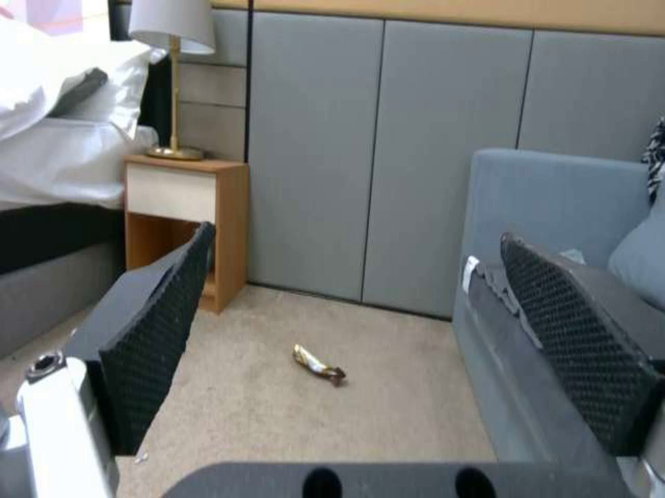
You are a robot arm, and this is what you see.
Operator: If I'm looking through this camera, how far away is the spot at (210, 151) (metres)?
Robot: about 1.514 metres
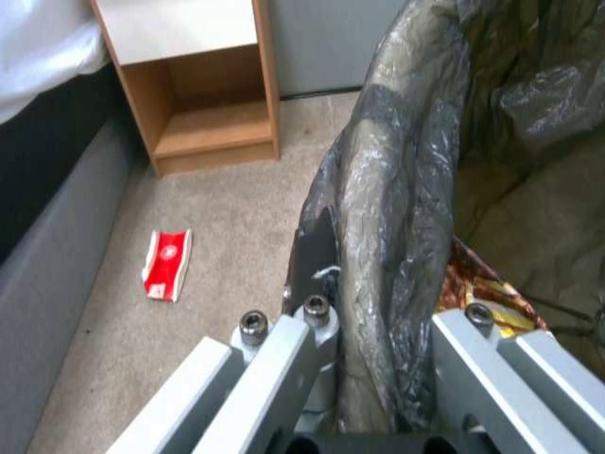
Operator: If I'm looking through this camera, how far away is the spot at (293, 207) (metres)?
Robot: about 0.825 metres
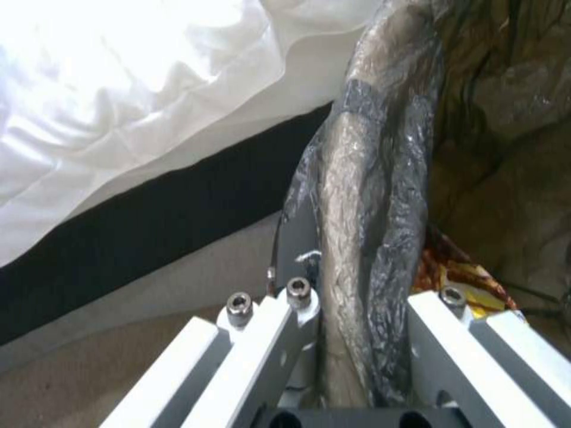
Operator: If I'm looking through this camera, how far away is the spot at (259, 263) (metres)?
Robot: about 0.518 metres
